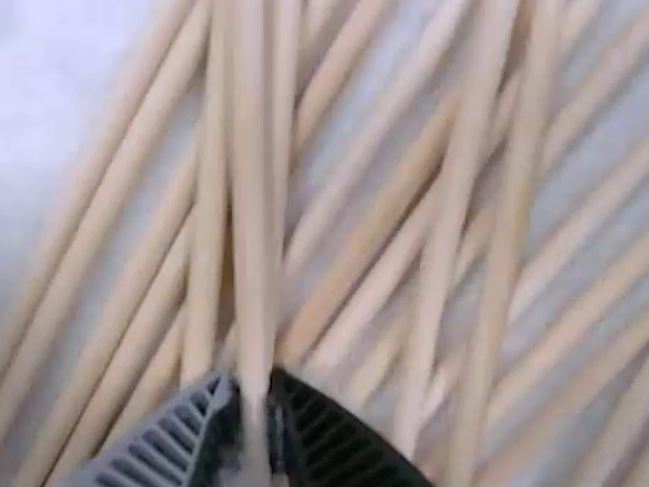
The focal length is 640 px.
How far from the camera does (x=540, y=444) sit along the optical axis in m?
0.130

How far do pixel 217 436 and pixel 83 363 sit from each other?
0.126 feet

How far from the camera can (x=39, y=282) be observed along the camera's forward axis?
0.406ft

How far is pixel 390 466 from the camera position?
3.89 inches

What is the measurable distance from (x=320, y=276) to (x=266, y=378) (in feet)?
0.074

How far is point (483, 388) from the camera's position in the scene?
4.89 inches

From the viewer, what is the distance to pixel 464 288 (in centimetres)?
12.5

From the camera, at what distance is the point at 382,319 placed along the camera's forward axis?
0.422ft

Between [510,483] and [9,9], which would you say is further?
[510,483]

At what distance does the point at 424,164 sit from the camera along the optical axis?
0.119 metres

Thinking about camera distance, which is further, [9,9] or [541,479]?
[541,479]

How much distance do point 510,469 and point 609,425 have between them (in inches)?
0.82

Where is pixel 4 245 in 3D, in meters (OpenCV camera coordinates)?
(-0.062, 0.000, 0.123)

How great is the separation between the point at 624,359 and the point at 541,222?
1.23 inches

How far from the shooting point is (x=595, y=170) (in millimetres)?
118

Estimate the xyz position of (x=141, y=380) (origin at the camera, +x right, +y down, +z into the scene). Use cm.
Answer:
(-3.8, 2.9, 13.1)

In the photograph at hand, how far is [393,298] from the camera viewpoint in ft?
0.420

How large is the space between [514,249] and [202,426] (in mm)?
64

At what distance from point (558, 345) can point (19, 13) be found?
115mm

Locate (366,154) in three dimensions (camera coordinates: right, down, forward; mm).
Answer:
(8, -16, 119)
